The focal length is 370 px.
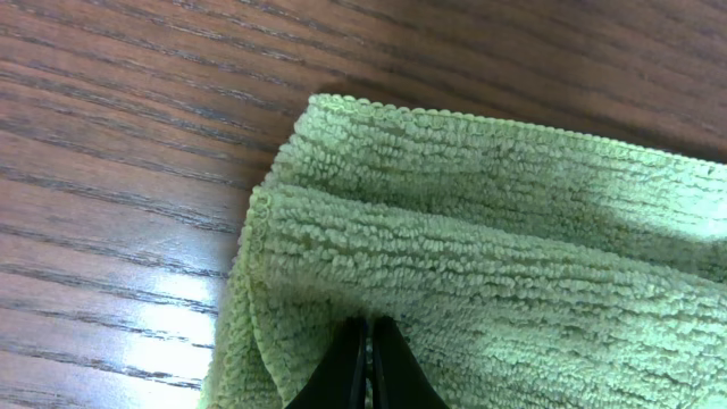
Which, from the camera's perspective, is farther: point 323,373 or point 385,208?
point 385,208

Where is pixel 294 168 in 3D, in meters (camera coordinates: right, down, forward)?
(-0.017, -0.008, 0.086)

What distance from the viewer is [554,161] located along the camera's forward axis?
0.311 ft

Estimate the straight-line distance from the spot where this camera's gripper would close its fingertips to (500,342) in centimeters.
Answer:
3.7

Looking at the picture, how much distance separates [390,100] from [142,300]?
77 millimetres

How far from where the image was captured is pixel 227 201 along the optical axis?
8.8cm

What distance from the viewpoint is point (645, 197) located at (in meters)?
0.10

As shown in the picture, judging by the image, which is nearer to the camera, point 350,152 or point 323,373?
point 323,373

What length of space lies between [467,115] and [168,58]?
70mm

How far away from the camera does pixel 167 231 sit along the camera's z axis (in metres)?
0.09

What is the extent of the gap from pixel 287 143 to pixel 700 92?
11.3cm

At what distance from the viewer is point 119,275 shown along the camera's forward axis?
8.7cm

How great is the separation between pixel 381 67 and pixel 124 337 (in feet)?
0.30

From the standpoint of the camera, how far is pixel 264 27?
0.08m

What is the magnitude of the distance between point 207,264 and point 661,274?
122 mm

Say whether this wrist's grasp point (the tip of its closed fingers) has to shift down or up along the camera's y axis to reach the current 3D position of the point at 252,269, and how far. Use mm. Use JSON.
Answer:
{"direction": "up", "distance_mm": 19}

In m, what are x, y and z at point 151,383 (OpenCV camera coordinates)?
(-0.054, 0.045, 0.092)

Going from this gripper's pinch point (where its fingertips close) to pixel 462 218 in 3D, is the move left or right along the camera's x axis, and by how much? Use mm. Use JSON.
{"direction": "right", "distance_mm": 26}

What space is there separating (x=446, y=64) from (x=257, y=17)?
46 millimetres

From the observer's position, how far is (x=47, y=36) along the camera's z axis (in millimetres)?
78

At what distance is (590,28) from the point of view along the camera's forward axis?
0.309ft

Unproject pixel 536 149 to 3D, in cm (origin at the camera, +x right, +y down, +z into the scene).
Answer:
(4.3, -1.4, 9.3)

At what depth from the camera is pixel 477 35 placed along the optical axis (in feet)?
0.30

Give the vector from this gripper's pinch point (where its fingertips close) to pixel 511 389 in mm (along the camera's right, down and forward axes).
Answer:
(42, 18, 7)
